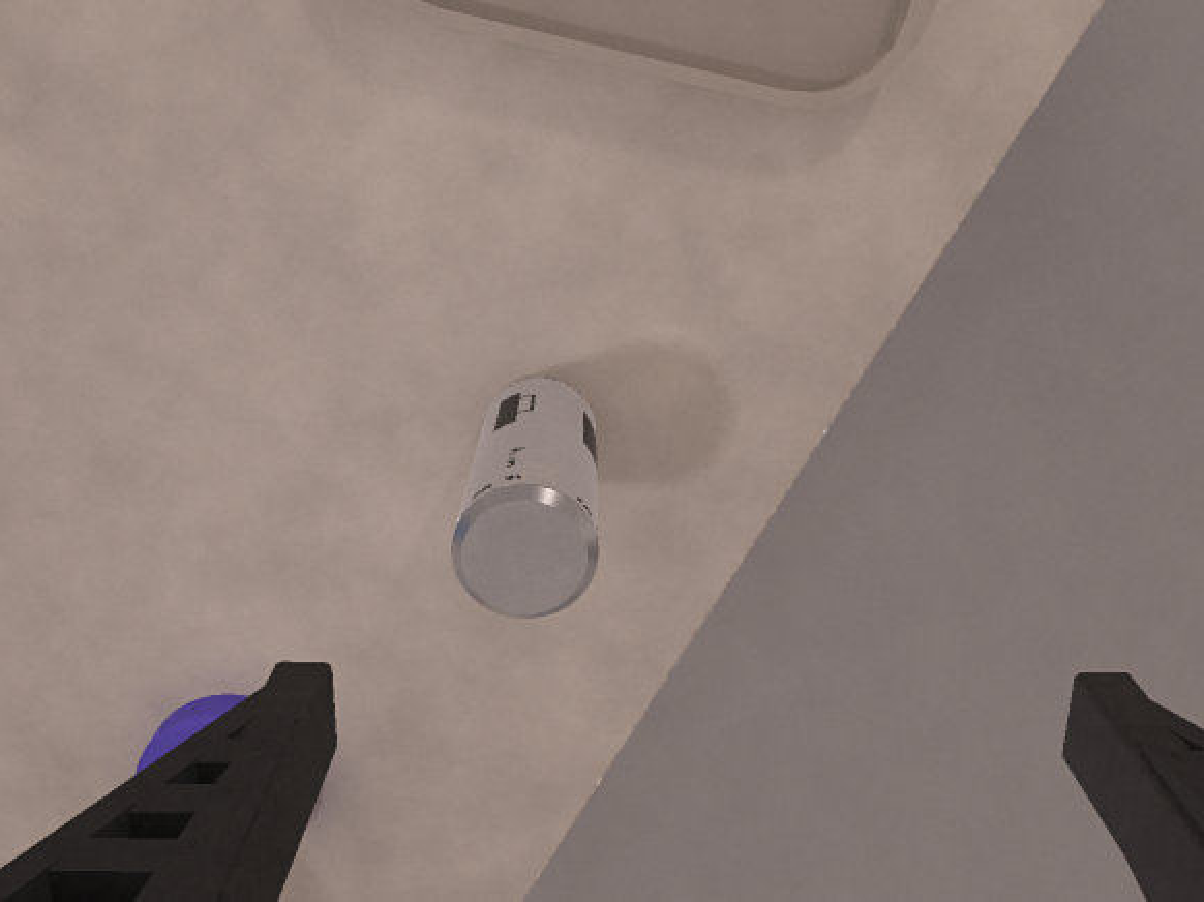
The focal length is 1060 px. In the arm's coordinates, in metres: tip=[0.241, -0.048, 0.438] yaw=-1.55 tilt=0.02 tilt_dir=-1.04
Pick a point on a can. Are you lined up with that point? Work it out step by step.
Can: pixel (530, 503)
Where the gripper would land: (612, 193)
Error right in the image ≈ -0.031 m
Error up in the image ≈ -0.091 m
Image right, in the arm's axes = (cos(yaw), sin(yaw)) = (cos(-1.55), sin(-1.55)) = (0.021, -1.000)
Image up, in the arm's axes = (-sin(yaw), cos(yaw)) = (1.000, 0.021)
Move = error right × image right + error up × image up = -0.031 × (0.021, -1.000) + (-0.091) × (1.000, 0.021) = (-0.092, 0.029) m
Target = tip + move = (0.241, -0.048) + (-0.092, 0.029) = (0.149, -0.019) m
Length of the move = √((-0.092)² + 0.029²) = 0.096 m
Lined up (within 0.02 m)? 0.096 ≥ 0.02, so no
